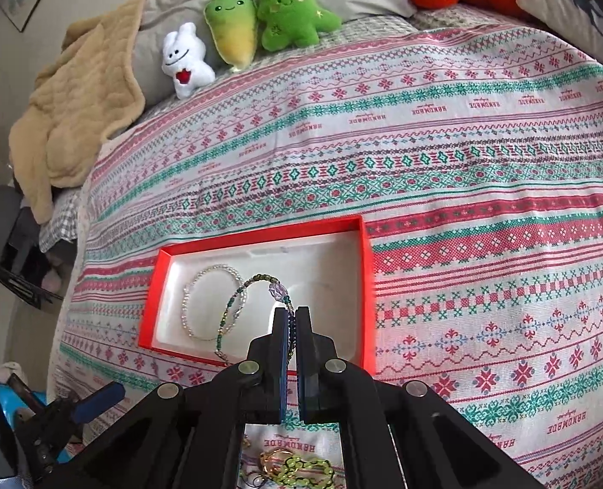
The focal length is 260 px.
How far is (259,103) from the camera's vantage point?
0.322 meters

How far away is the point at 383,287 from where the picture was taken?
0.616ft

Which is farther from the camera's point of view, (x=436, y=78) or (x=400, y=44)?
(x=400, y=44)

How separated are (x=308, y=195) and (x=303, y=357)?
171mm

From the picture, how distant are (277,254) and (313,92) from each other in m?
0.223

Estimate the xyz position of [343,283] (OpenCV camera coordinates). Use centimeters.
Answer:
(2.6, 2.4, 15.9)

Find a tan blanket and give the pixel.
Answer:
[80, 107]

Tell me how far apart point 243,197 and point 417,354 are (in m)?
0.220

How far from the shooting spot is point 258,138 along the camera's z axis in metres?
0.312

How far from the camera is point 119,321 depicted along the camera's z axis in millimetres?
251

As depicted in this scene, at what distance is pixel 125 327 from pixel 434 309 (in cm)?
31.4

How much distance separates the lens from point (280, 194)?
0.248 metres

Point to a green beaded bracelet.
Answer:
(237, 302)

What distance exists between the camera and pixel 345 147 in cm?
25.4

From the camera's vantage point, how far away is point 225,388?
0.067m

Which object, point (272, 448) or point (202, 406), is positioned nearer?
point (202, 406)

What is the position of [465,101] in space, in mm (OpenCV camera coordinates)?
(186, -161, 218)

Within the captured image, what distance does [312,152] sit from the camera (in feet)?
0.872

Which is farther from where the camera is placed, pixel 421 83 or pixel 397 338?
pixel 421 83
